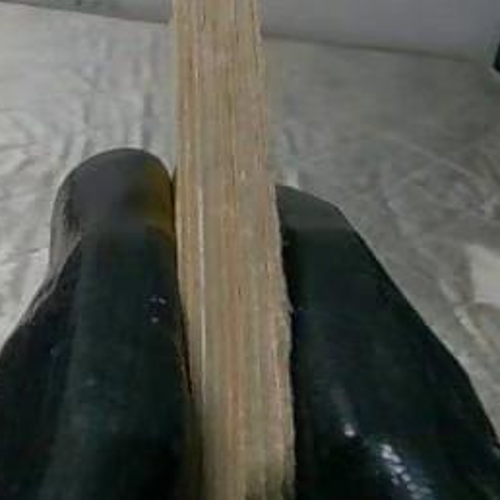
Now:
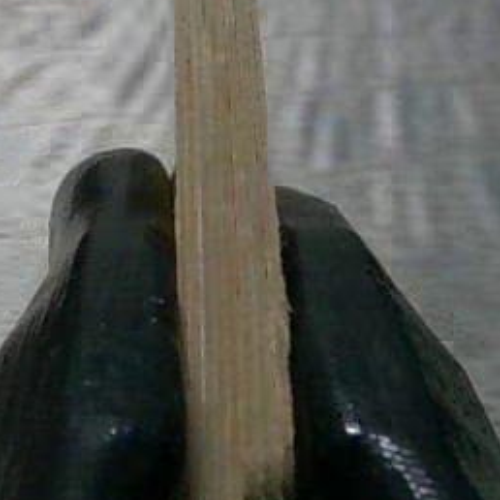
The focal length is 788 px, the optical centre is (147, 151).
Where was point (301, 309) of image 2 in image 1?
on the gripper
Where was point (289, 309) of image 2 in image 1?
on the gripper
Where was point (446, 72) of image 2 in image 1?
hidden
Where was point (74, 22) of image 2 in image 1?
out of view
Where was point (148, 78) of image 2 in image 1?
out of view
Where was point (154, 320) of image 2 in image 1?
on the gripper
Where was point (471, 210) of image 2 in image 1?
out of view
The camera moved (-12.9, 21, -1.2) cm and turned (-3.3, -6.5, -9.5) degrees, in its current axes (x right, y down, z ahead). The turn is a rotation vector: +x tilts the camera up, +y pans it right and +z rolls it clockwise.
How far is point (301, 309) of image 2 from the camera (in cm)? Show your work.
Match in image 1: it moves with the camera, so can't triangulate
Estimated depth ≈ 6.6 cm
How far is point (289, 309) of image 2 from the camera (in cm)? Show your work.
Match in image 1: it moves with the camera, so can't triangulate
Estimated depth ≈ 6.6 cm
